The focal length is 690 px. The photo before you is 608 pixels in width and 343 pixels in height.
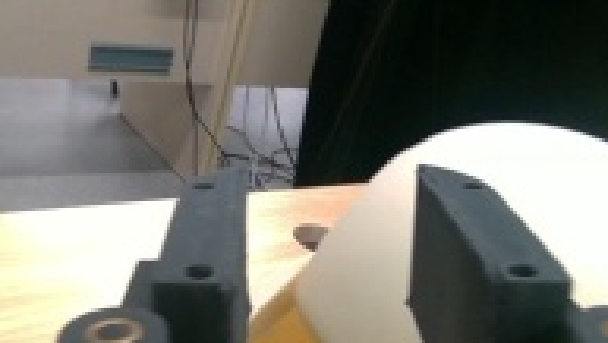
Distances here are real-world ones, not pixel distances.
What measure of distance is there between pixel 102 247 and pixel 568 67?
47.14 inches

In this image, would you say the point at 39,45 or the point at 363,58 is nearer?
the point at 39,45

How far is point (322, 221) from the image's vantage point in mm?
601

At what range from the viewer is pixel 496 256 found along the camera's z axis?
3.18 inches

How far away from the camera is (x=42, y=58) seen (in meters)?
1.459

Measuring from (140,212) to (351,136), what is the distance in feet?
3.707

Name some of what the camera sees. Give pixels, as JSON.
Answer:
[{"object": "cream container", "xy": [603, 281]}]

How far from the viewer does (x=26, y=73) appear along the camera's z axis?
4.778 ft

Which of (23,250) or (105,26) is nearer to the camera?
(23,250)

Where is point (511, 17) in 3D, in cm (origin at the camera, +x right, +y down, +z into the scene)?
(45.1, -33.6, 153.0)

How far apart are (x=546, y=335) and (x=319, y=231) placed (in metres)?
0.506

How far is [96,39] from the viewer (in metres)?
1.506

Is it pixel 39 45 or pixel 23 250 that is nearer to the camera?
pixel 23 250

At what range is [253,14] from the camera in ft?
5.613

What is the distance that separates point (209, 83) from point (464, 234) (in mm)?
1695

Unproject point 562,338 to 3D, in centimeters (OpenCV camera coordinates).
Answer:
(2.8, 1.8, 7.5)

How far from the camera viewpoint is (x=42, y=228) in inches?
18.60

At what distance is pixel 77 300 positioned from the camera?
412mm
